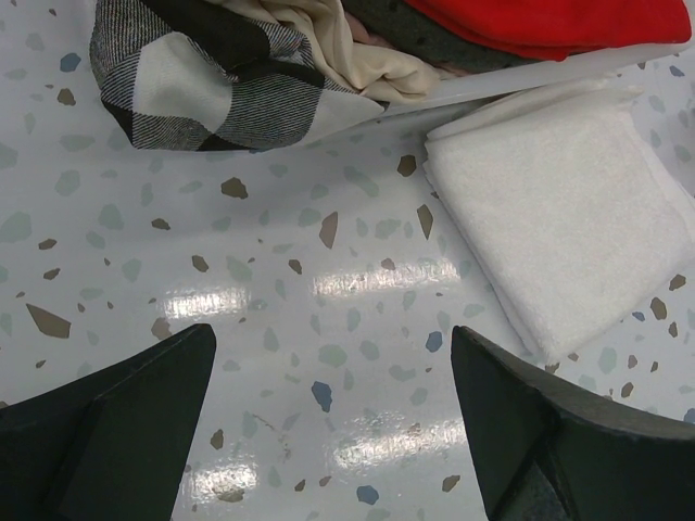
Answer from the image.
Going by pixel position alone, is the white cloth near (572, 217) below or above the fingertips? Above.
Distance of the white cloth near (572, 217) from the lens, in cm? 31.0 centimetres.
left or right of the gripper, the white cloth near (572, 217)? Right.
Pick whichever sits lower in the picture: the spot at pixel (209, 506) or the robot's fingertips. The spot at pixel (209, 506).
